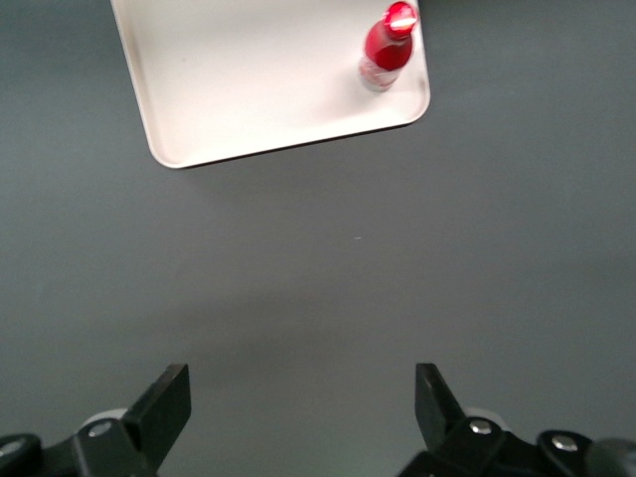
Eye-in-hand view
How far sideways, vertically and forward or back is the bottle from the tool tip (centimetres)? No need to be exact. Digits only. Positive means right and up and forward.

+7, +21, +23

